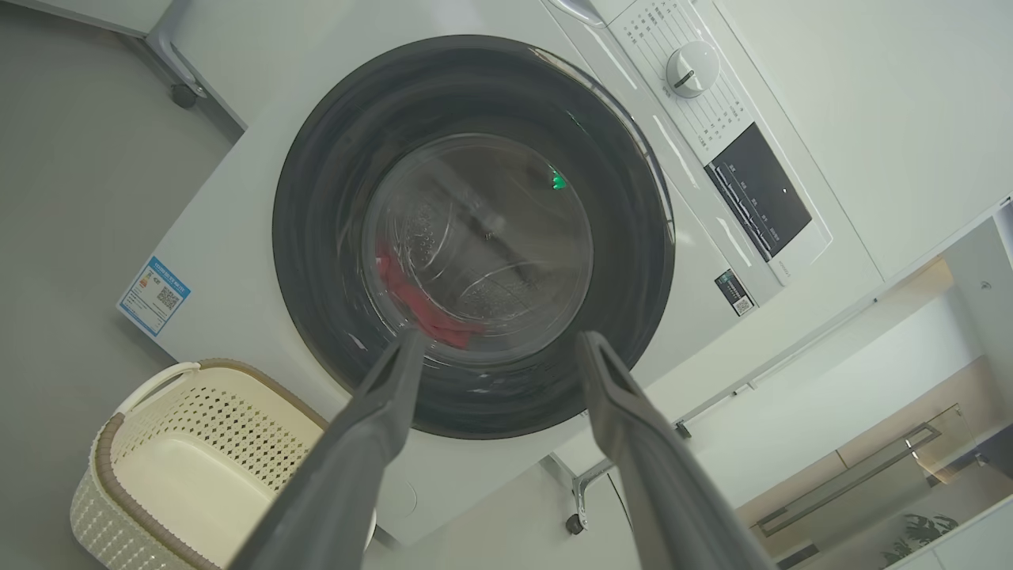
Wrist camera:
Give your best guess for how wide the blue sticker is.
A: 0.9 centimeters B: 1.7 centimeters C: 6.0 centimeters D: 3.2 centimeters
C
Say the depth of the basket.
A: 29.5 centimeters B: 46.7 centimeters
B
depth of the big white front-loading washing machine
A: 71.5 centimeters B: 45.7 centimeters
B
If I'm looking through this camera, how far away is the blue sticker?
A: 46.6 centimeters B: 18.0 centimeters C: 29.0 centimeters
A
